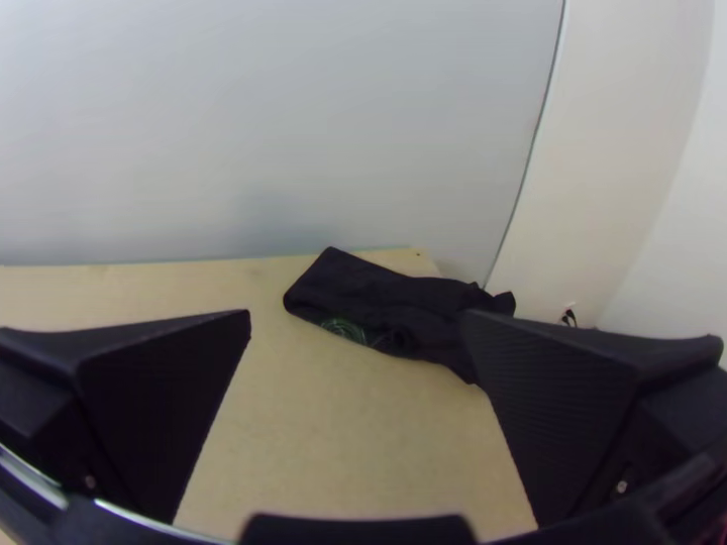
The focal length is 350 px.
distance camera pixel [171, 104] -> approx. 42.7 centimeters
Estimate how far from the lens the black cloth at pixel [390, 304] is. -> approx. 47.7 centimeters
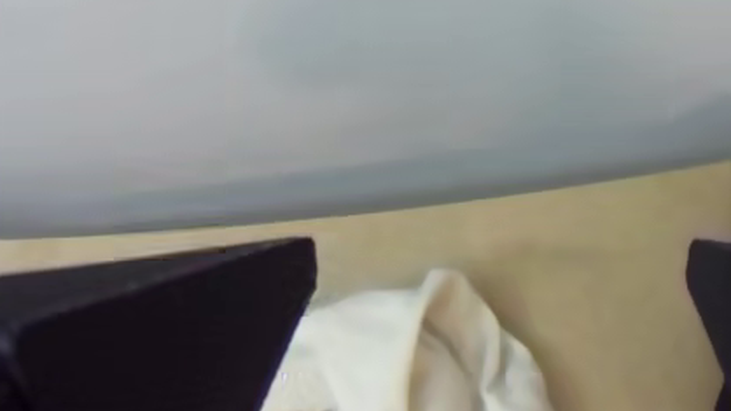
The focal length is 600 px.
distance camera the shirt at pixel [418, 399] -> approx. 24.7 centimeters
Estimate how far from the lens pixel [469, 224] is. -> approx. 29.1 centimeters
